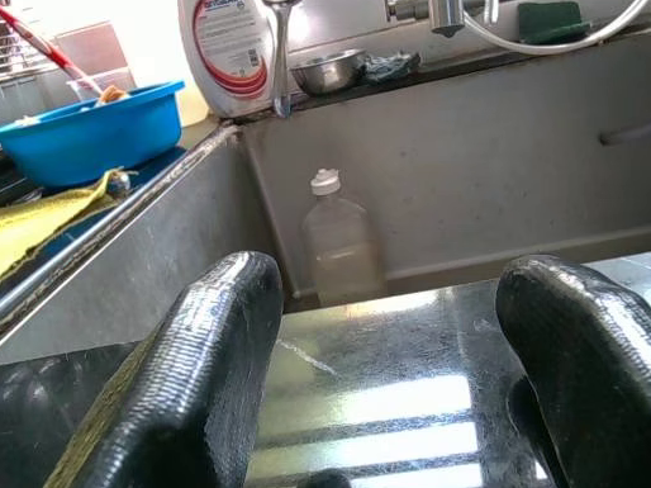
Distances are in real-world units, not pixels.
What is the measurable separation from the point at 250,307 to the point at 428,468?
43mm

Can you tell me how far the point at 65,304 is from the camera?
259mm

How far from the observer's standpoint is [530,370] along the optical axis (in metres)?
0.093

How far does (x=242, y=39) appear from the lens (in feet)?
1.694

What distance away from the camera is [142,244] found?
0.334m

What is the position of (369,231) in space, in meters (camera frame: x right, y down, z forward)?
(0.046, -0.014, 0.535)

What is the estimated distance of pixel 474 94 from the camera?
1.679 feet

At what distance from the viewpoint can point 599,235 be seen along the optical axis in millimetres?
555

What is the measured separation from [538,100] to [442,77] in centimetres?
10.3

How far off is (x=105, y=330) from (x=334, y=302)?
294 mm

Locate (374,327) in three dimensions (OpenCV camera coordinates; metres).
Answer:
(0.013, 0.021, 0.131)

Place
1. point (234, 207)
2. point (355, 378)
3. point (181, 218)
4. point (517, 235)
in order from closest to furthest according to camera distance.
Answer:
point (355, 378) → point (181, 218) → point (234, 207) → point (517, 235)

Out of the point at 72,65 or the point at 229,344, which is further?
the point at 72,65

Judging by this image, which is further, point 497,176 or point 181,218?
point 497,176

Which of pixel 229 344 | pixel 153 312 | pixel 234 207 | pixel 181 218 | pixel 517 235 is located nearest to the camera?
pixel 229 344

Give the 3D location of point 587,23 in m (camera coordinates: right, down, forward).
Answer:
(0.250, -0.211, 0.468)

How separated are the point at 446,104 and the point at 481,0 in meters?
0.102

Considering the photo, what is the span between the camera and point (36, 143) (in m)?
0.399

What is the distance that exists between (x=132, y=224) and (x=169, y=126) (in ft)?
0.491

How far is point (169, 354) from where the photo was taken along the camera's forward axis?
0.063 m

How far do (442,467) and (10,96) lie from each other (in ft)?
1.959

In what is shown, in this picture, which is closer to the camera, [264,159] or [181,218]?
[181,218]

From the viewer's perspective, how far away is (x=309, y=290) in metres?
0.588
